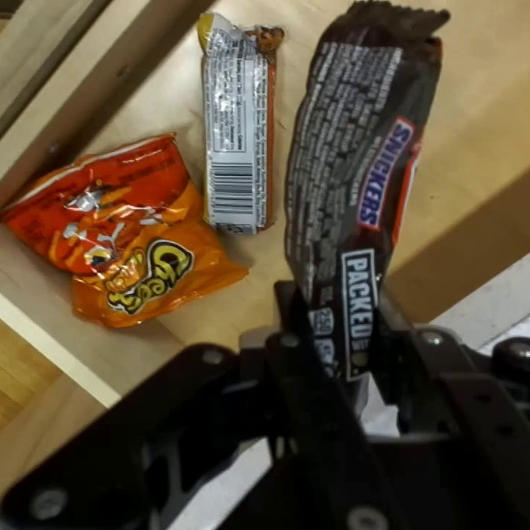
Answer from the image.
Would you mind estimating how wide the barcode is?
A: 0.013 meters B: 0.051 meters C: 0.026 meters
C
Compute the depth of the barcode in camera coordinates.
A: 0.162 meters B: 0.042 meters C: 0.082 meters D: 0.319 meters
D
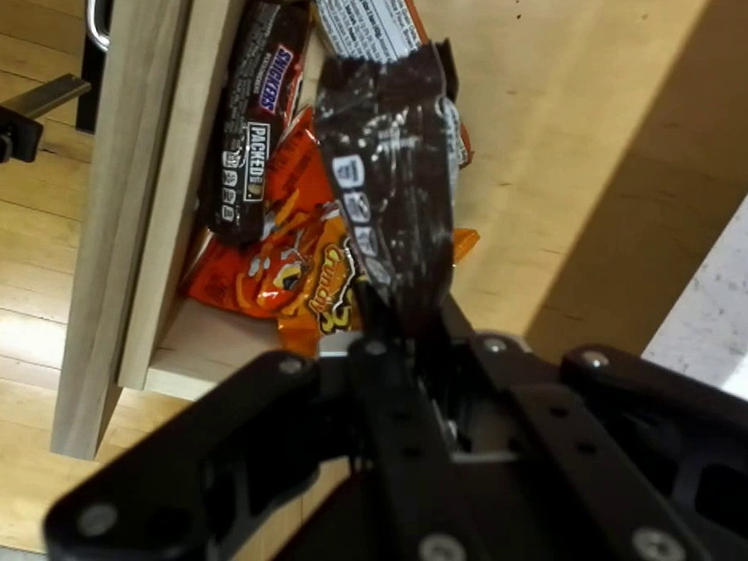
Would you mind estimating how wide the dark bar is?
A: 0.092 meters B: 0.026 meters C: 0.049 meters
B
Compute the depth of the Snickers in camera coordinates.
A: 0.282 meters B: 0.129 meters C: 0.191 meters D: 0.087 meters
A
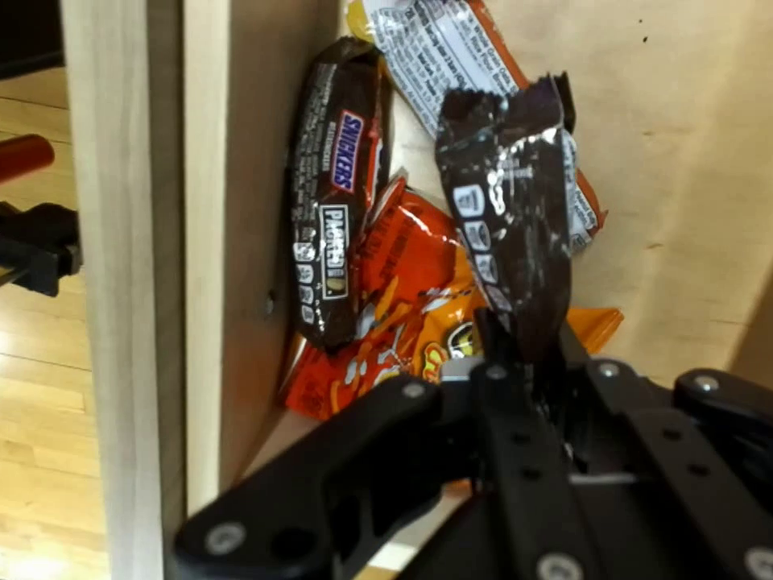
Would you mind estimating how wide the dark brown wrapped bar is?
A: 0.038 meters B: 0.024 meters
B
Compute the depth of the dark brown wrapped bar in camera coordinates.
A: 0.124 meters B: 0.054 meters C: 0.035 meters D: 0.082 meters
A
